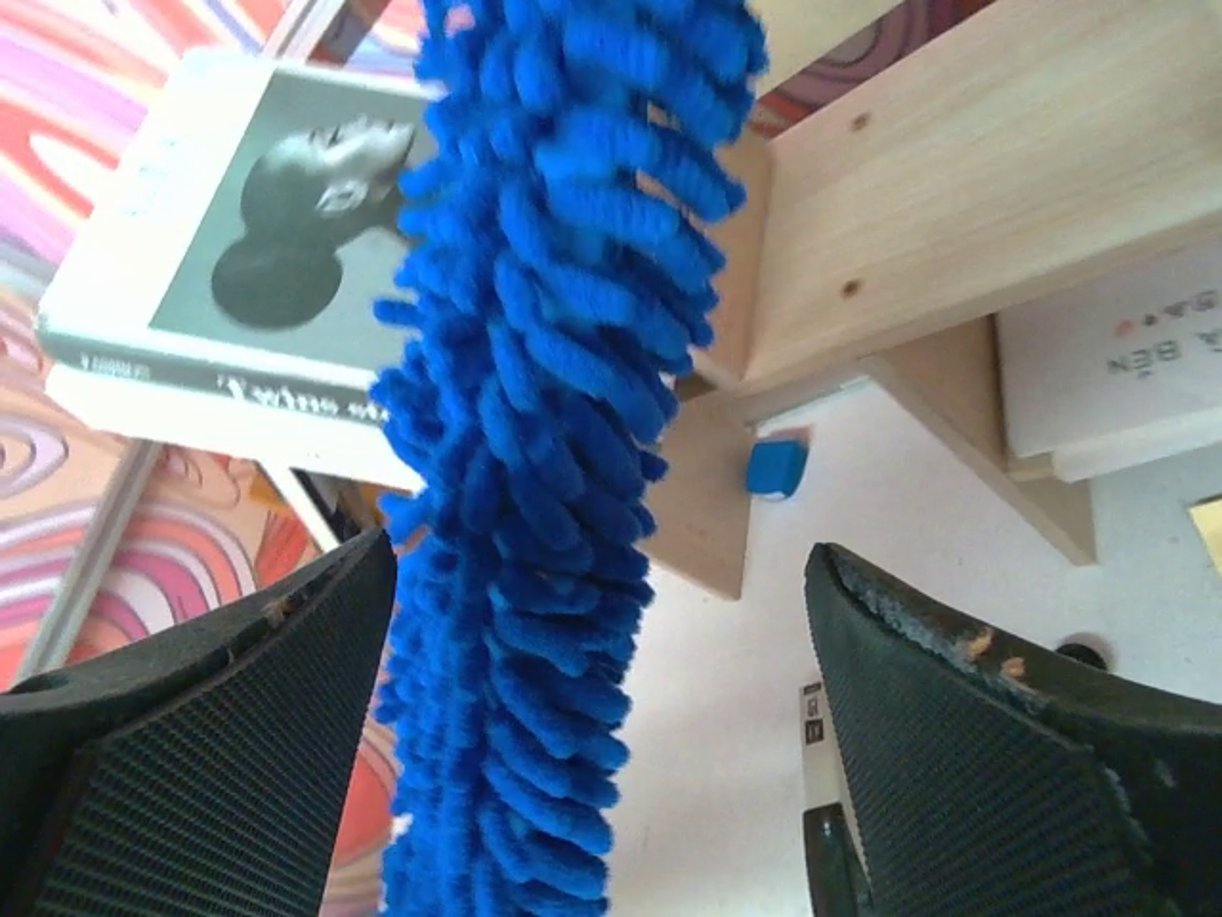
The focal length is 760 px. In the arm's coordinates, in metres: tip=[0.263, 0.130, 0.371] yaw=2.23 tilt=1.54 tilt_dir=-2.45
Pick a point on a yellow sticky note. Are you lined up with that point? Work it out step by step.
Yellow sticky note: pixel (1207, 514)
Where the gripper would land if it went straight down: (897, 703)
Offset right in the picture ≈ 0.078 m
Offset up in the picture ≈ 0.140 m
Picture right, in the arm's axes = (cos(yaw), sin(yaw)) = (cos(2.23), sin(2.23)) = (-0.612, 0.790)
Picture up, in the arm's axes = (-sin(yaw), cos(yaw)) = (-0.790, -0.612)
Move = offset right · picture right + offset up · picture up = 0.078 · (-0.612, 0.790) + 0.140 · (-0.790, -0.612) = (-0.158, -0.024) m
New position = tip + move = (0.263, 0.130) + (-0.158, -0.024) = (0.105, 0.106) m
Length of the move = √((-0.158)² + (-0.024)²) = 0.160 m
Lined up (within 0.02 m)? 0.160 ≥ 0.02, so no
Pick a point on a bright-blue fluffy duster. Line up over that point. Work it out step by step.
Bright-blue fluffy duster: pixel (562, 281)
Where the gripper would land if it went straight down: (897, 703)
Offset right in the picture ≈ 0.023 m (measured in the arm's xy plane; from this camera angle, the point appears left of the landing spot)
Offset up in the picture ≈ 0.036 m
Picture right, in the arm's axes = (cos(yaw), sin(yaw)) = (cos(2.23), sin(2.23)) = (-0.612, 0.790)
Picture up, in the arm's axes = (-sin(yaw), cos(yaw)) = (-0.790, -0.612)
Move = offset right · picture right + offset up · picture up = 0.023 · (-0.612, 0.790) + 0.036 · (-0.790, -0.612) = (-0.043, -0.004) m
New position = tip + move = (0.263, 0.130) + (-0.043, -0.004) = (0.220, 0.126) m
Length of the move = √((-0.043)² + (-0.004)²) = 0.043 m
Already lined up (within 0.02 m)? 0.043 ≥ 0.02, so no
